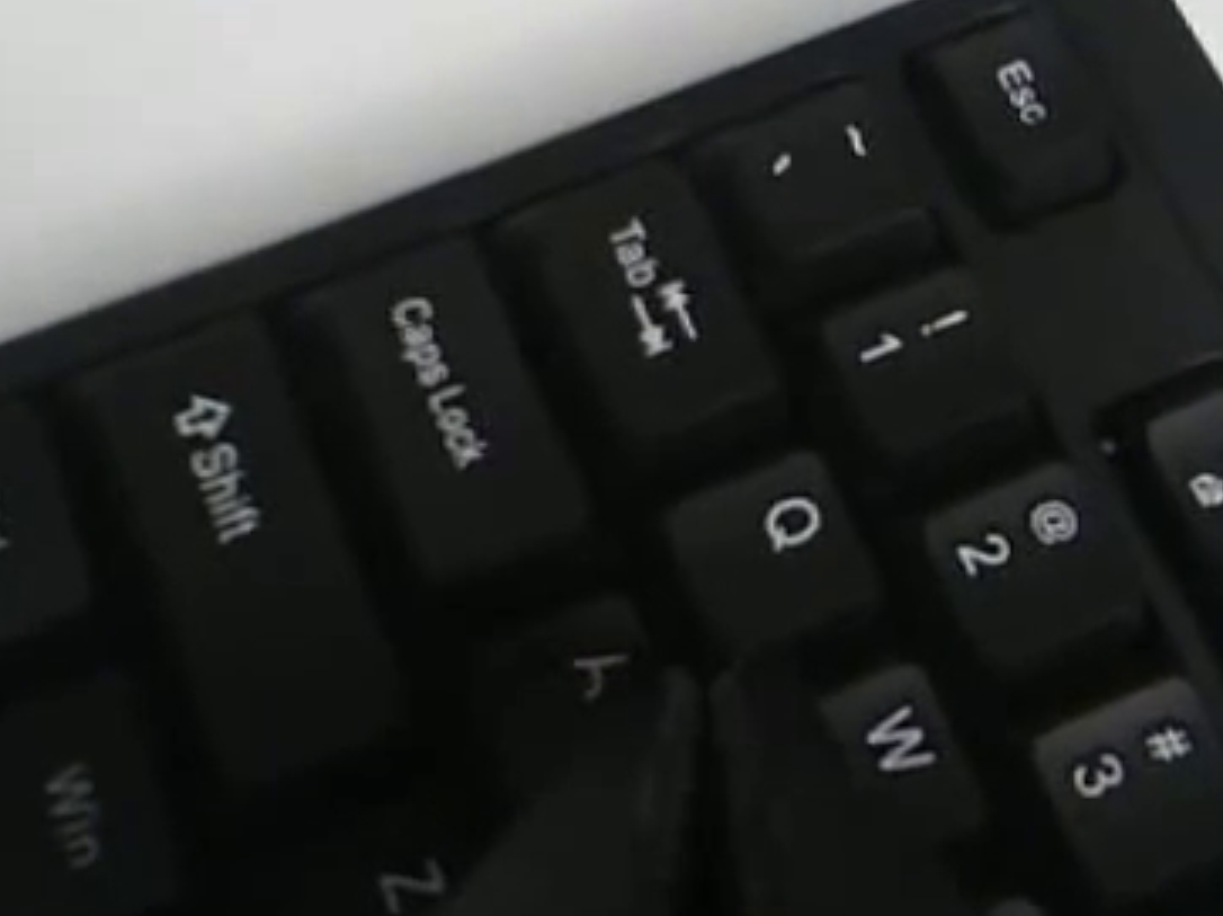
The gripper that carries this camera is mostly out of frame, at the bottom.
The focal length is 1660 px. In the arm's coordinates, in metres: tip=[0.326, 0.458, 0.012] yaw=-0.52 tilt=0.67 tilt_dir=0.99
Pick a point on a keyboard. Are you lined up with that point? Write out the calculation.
Keyboard: pixel (146, 650)
Where the gripper would land if lowered vertically: (681, 885)
Error right in the picture ≈ -0.043 m
Error up in the picture ≈ 0.016 m
Picture right, in the arm's axes = (cos(yaw), sin(yaw)) = (cos(-0.52), sin(-0.52)) = (0.868, -0.497)
Picture up, in the arm's axes = (-sin(yaw), cos(yaw)) = (0.497, 0.868)
Move = error right × picture right + error up × picture up = -0.043 × (0.868, -0.497) + 0.016 × (0.497, 0.868) = (-0.029, 0.035) m
Goal = tip + move = (0.326, 0.458) + (-0.029, 0.035) = (0.297, 0.493) m
Distance to move = √((-0.029)² + 0.035²) = 0.045 m
Lined up (within 0.02 m)? 0.045 ≥ 0.02, so no
